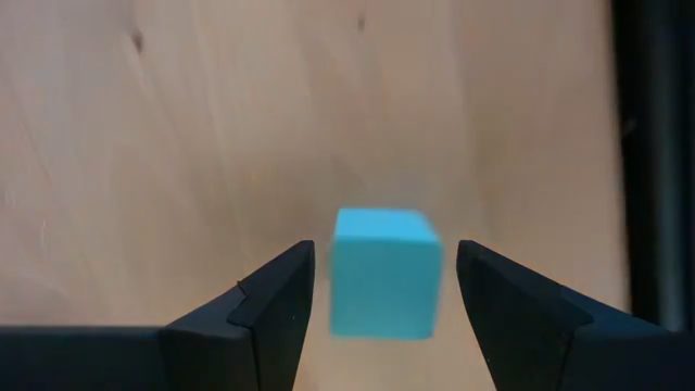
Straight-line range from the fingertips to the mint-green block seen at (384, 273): 1.3 centimeters.
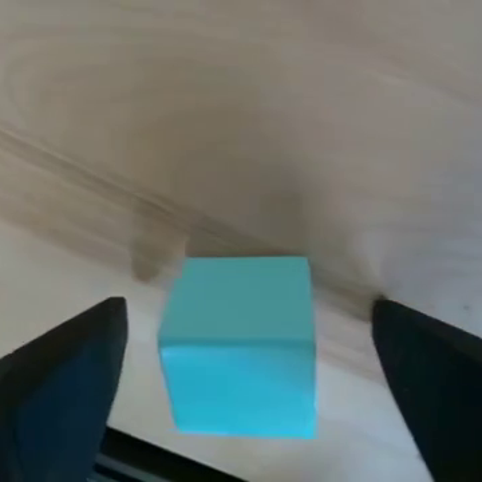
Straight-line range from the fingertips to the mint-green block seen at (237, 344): 2.9 centimeters.
